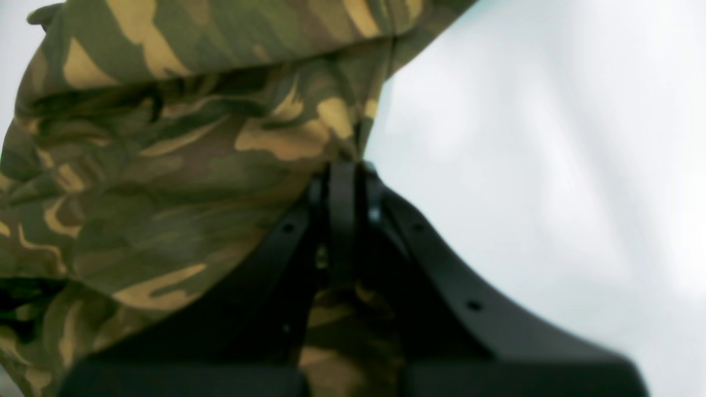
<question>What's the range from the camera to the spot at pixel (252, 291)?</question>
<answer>2.5 in.</answer>
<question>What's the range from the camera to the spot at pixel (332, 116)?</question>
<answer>4.9 in.</answer>
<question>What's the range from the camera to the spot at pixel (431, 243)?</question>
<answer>3.0 in.</answer>
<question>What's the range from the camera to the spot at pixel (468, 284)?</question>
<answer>2.6 in.</answer>
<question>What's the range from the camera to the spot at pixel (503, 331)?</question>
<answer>2.1 in.</answer>
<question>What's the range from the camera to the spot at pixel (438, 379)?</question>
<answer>1.5 in.</answer>
